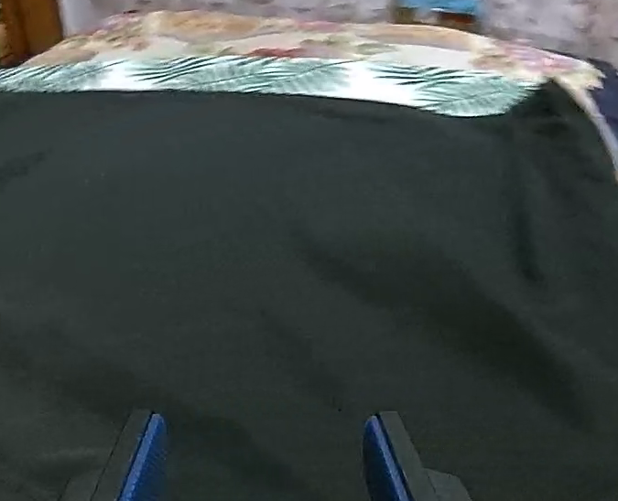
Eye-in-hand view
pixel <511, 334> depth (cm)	20.0
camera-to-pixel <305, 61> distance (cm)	46.4
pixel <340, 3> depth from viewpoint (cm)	197.2
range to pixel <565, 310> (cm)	21.0
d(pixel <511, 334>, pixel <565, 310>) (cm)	3.0
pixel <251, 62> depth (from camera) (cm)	47.0
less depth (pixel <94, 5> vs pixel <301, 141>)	pixel <301, 141>
